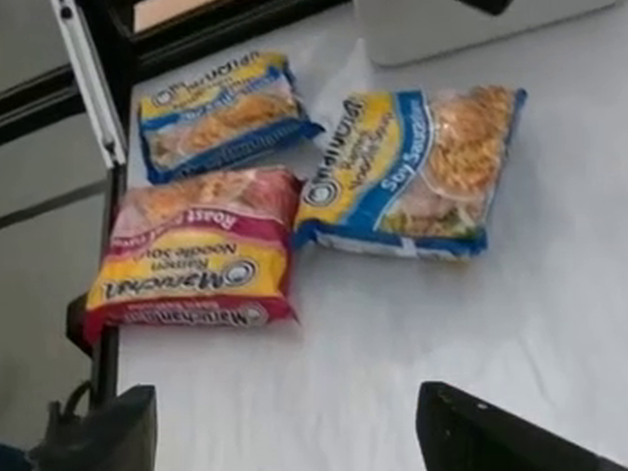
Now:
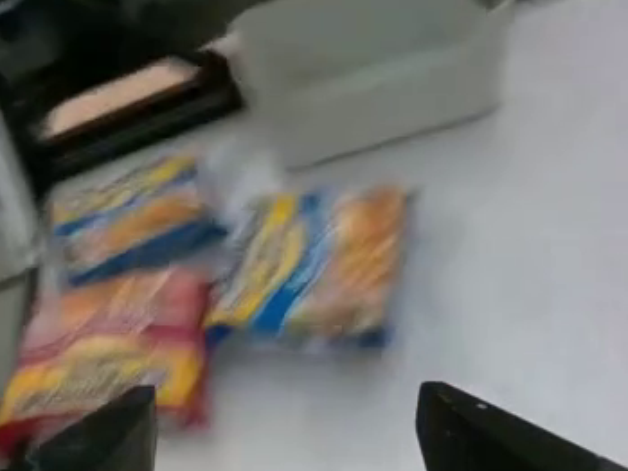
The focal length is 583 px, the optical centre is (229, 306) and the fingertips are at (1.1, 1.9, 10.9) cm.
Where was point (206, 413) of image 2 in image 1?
[291, 309]
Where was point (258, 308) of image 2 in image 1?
[349, 207]
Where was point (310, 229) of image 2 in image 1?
[408, 127]
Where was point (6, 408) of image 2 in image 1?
[97, 294]
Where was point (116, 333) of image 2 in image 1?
[203, 227]
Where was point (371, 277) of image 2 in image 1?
[472, 178]
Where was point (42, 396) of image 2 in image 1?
[132, 283]
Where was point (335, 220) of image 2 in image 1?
[436, 118]
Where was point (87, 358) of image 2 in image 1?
[175, 250]
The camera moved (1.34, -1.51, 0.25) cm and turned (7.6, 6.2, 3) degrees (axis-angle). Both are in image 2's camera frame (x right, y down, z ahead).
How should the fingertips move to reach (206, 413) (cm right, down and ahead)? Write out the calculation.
Match in image 1: (291, 309)
Lens distortion: small
Corrected for the turn = (291, 309) rotated by (-7.6, -6.2, -3) degrees = (230, 385)
Parallax in y = 385 - 413 = -28 px
Pixels from centre = 385 - 306 = 79 px
Depth = (focal length × move down - pixels from centre × move ahead) / parallax = (583 × (-1.51) - 79 × 0.25) / (-28) = (-880.33 - 19.75) / (-28) = -900.08 / (-28) = 32.1 cm
Right of the camera = (x - centre x) × depth / focal length = (206 - 229) × 32.1 / 583 = -1.3 cm
Down from the camera = (y - centre y) × depth / focal length = (413 - 306) × 32.1 / 583 = 5.9 cm
Offset = (right, down, depth) - fingertips = (-1.3, 5.9, 32.1) - (1.1, 1.9, 10.9) = (-2.4, 4.0, 21.2) cm
Between the fingers? no
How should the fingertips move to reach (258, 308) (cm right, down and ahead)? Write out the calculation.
Match in image 1: (349, 207)
Lens distortion: small
Corrected for the turn = (349, 207) rotated by (-7.6, -6.2, -3) degrees = (280, 282)
Parallax in y = 282 - 308 = -26 px
Pixels from centre = 282 - 306 = -24 px
Depth = (focal length × move down - pixels from centre × move ahead) / parallax = (583 × (-1.51) - (-24) × 0.25) / (-26) = (-880.33 - (-6)) / (-26) = -874.33 / (-26) = 33.6 cm
Right of the camera = (x - centre x) × depth / focal length = (258 - 229) × 33.6 / 583 = 1.7 cm
Down from the camera = (y - centre y) × depth / focal length = (308 - 306) × 33.6 / 583 = 0.1 cm
Offset = (right, down, depth) - fingertips = (1.7, 0.1, 33.6) - (1.1, 1.9, 10.9) = (0.6, -1.8, 22.7) cm
Between the fingers? no
